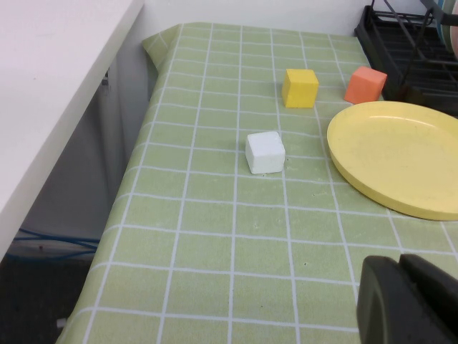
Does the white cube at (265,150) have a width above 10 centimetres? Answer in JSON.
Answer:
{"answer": false}
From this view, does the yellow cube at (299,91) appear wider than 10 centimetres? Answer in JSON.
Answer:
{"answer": false}
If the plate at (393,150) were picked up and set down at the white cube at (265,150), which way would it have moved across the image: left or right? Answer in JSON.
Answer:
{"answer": "left"}
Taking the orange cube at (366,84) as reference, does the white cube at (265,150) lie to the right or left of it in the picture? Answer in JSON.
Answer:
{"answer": "left"}
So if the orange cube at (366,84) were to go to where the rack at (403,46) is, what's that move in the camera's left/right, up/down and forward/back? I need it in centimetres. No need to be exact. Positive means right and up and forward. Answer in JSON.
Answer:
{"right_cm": 11, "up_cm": 9, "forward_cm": 15}
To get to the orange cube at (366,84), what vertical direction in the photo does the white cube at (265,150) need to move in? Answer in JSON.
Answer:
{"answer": "up"}
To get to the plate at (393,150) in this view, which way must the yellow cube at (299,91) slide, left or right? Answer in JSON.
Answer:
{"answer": "right"}
